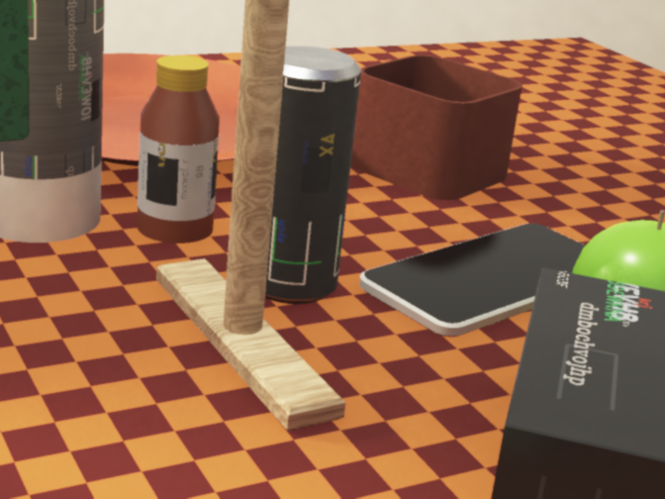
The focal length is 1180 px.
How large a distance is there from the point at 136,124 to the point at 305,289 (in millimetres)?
299

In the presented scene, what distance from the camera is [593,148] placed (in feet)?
3.125

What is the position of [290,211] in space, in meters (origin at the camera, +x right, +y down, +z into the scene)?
(-0.022, -0.020, 0.625)

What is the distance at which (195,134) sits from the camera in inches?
26.92

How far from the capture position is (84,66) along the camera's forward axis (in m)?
0.664

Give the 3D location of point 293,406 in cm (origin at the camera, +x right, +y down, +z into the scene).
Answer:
(-1.8, 7.1, 53.5)

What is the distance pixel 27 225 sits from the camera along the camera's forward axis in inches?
27.03

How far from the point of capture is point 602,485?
0.438 m

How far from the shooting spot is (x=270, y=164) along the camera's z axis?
0.557 meters

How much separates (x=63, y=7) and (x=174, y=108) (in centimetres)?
8.5

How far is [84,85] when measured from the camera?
669mm

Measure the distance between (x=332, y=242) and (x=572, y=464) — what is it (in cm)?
23.8

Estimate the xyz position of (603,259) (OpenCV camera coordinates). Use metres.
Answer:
(0.139, 0.005, 0.608)

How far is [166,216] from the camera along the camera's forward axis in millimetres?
702

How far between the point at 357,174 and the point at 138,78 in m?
0.232

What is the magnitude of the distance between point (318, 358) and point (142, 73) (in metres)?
0.448

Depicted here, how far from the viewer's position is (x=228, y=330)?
1.945 feet
